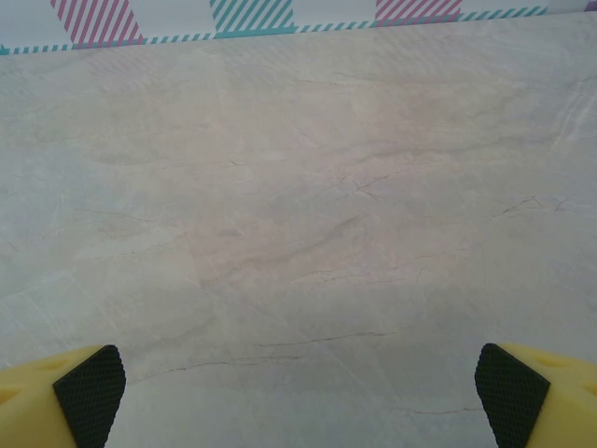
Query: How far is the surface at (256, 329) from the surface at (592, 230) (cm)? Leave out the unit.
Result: 18.3
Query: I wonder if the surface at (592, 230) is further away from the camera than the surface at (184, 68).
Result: no
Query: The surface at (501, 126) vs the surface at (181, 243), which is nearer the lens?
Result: surface at (181, 243)
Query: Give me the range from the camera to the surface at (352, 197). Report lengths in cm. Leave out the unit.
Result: 22.3
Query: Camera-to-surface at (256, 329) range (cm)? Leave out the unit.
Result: 17.6
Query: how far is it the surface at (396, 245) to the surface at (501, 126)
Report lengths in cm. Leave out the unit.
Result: 12.9
